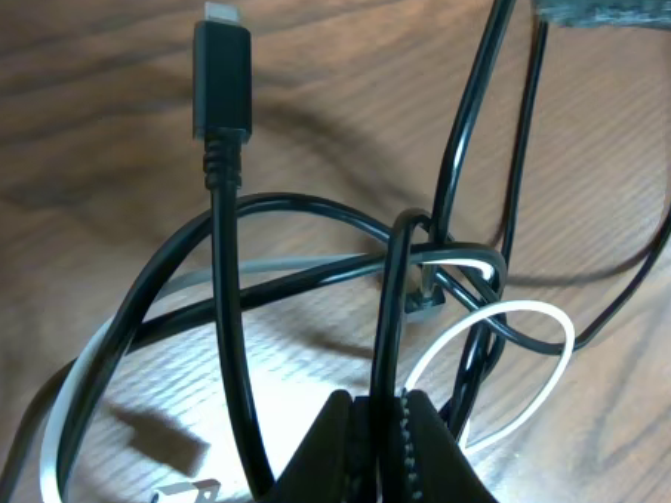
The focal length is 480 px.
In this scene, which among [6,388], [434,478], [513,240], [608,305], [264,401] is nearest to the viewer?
[434,478]

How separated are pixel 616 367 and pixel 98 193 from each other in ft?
0.825

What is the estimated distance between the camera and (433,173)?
0.201 m

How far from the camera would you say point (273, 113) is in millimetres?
178

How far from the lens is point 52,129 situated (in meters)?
0.157

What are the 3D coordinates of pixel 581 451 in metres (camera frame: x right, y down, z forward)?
(0.126, 0.103, 0.235)

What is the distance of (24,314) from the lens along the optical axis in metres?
0.157

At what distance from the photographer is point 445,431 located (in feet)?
0.243

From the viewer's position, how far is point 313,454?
6.8 centimetres

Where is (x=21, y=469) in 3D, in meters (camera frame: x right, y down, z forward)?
(-0.097, 0.068, 0.158)

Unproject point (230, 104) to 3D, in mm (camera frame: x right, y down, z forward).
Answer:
(-25, -35, 117)

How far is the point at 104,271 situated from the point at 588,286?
214mm

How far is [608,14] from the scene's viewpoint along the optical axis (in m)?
0.151

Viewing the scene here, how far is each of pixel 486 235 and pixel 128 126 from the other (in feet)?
0.484

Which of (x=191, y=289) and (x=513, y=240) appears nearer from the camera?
(x=191, y=289)

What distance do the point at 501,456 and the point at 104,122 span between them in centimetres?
21.3

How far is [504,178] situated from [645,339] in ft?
0.421

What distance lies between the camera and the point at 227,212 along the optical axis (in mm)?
104

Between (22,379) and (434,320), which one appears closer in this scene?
(22,379)

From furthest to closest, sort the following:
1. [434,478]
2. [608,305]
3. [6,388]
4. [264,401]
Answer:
[608,305] → [264,401] → [6,388] → [434,478]

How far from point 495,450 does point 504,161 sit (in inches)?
5.26

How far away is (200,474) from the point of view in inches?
6.91
